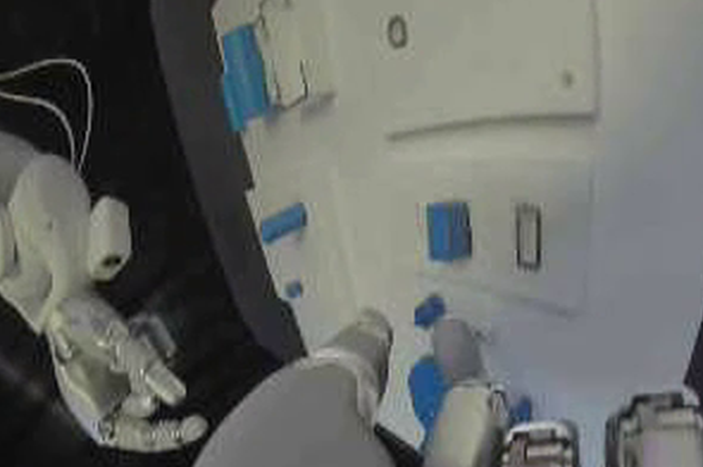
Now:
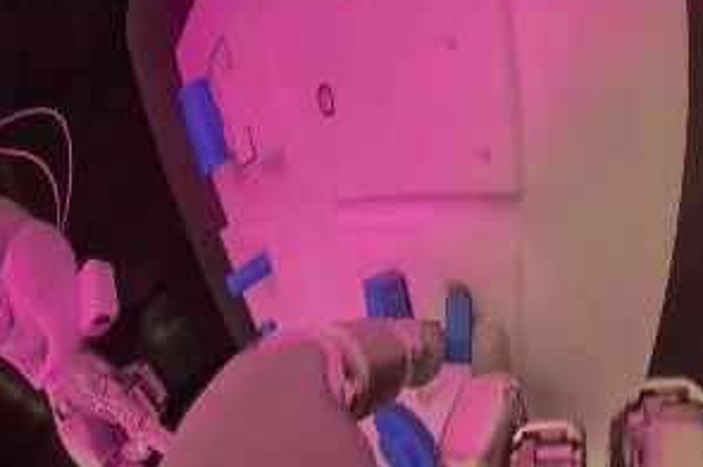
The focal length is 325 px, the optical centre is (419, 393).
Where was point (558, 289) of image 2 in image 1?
[629, 209]
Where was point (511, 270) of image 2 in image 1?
[583, 191]
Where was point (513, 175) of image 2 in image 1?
[592, 96]
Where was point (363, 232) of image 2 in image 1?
[425, 162]
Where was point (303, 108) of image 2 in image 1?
[371, 41]
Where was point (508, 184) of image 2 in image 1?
[587, 105]
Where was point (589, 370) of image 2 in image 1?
[656, 291]
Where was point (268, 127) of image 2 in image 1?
[326, 63]
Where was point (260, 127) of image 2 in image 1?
[319, 61]
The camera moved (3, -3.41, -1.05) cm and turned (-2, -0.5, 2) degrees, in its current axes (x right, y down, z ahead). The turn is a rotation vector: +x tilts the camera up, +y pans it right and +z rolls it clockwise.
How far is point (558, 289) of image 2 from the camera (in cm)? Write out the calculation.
Match in image 1: (629, 209)
Lens distortion: too large to triangulate
Depth by eye ≈ 11.3 cm
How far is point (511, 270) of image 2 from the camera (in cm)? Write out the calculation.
Match in image 1: (583, 191)
Lens distortion: too large to triangulate
Depth by eye ≈ 12.1 cm
